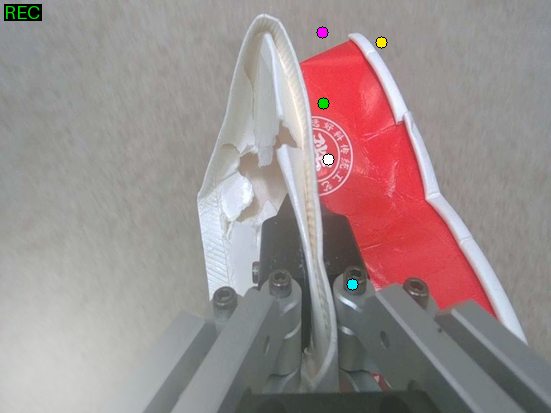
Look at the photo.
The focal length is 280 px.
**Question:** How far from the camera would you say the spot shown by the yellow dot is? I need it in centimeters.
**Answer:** 29.2

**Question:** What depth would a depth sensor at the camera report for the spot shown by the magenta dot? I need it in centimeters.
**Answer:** 29.4

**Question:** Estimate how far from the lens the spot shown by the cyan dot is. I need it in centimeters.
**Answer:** 9.1

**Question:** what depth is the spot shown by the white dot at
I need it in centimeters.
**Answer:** 17.9

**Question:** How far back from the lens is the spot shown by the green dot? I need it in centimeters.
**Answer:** 18.9

